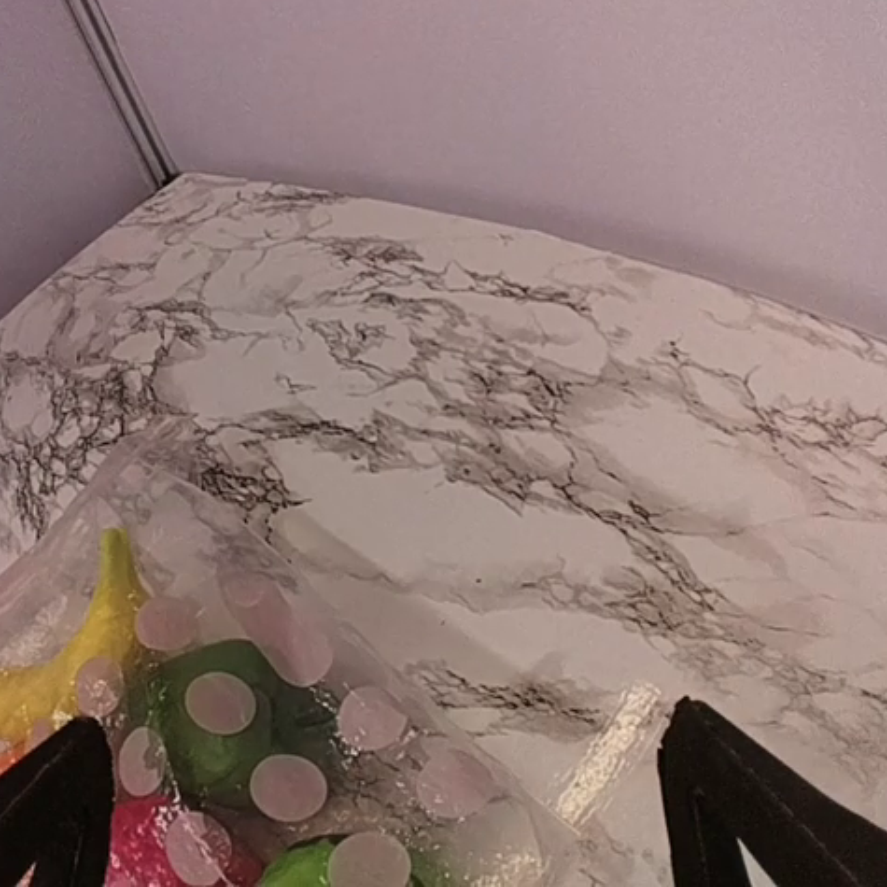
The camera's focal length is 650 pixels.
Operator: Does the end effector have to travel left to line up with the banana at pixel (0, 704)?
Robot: Yep.
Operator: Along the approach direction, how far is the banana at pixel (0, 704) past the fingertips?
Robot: That'd be 104 mm.
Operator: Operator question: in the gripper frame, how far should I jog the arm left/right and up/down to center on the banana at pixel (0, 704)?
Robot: The gripper should go 173 mm to the left and 131 mm down.
